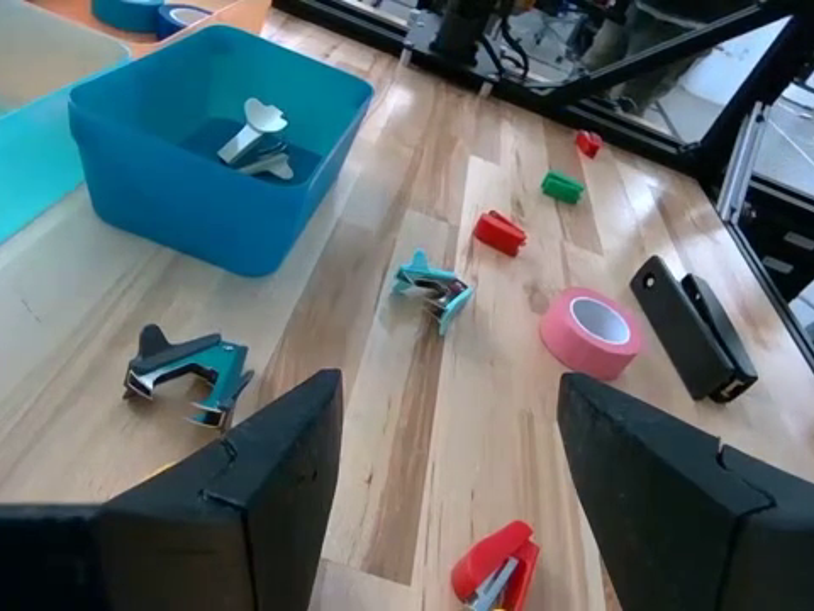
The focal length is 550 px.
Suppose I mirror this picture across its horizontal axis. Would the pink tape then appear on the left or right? Right
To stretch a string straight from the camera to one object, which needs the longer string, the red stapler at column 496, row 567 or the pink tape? The pink tape
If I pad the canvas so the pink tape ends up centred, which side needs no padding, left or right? Left
